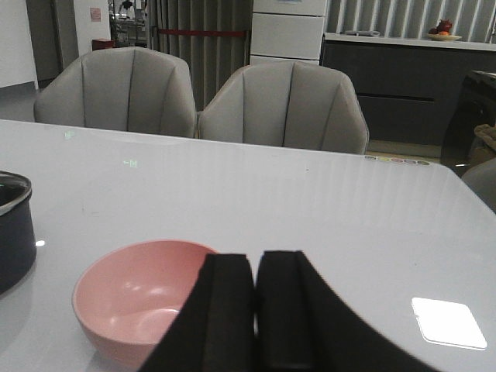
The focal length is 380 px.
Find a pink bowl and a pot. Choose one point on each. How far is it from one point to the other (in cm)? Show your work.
Pink bowl: at (128, 297), depth ≈ 36.1 cm
Pot: at (18, 248), depth ≈ 38.4 cm
Offset across the image ≈ 12.4 cm
Depth offset = 38.4 − 36.1 = 2.3 cm
Distance = √(offset across the image² + depth offset²) = √(12.4² + 2.3²) = 12.6 cm
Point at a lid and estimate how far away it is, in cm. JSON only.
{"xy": [14, 185], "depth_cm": 39.6}
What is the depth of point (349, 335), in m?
0.07
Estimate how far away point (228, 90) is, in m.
1.12
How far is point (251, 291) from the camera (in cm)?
9.3
